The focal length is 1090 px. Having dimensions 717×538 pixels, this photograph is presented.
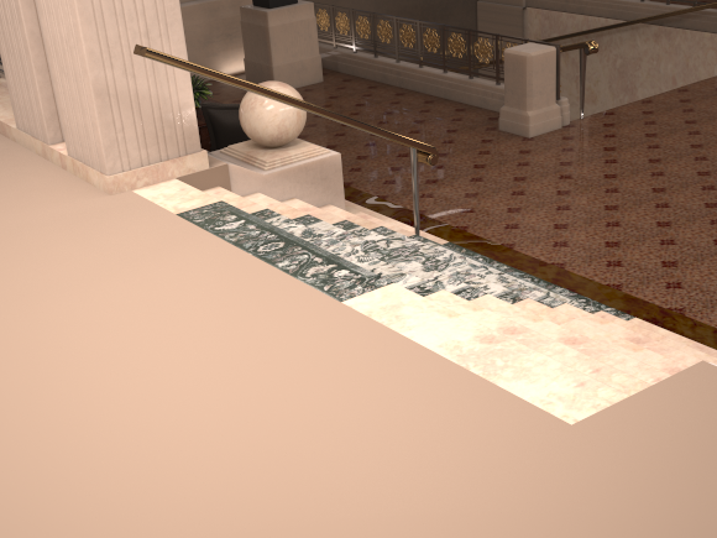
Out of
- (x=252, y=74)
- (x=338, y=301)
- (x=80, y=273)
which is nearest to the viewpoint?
(x=338, y=301)

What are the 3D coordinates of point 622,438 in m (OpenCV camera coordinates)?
(0.99, 0.64, 4.07)

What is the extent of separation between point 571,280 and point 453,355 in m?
3.17

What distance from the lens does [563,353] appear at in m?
5.01

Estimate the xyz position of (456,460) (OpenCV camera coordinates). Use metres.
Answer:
(0.37, 0.71, 4.01)

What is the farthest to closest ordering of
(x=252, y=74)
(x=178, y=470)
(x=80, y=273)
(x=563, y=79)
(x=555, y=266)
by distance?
(x=563, y=79) → (x=252, y=74) → (x=555, y=266) → (x=80, y=273) → (x=178, y=470)

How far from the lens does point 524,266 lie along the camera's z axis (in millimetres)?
8025

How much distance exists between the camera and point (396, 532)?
3634 mm

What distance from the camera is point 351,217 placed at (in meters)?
7.97

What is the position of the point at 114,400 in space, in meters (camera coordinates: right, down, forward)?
(-1.05, 0.56, 4.63)

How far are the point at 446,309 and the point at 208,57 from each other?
975cm

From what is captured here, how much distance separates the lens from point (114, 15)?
22.7 ft

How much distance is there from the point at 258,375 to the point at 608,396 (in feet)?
4.89

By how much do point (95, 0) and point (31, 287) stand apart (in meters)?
1.99

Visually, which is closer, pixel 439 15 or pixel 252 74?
pixel 252 74

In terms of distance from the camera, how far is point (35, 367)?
4.98m

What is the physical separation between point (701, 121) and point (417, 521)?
27.1 ft

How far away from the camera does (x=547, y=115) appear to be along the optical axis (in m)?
11.0

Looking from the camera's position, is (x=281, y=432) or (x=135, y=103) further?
(x=135, y=103)

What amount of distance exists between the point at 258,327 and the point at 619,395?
175 cm

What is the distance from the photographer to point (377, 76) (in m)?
13.5

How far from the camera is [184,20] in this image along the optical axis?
13915mm
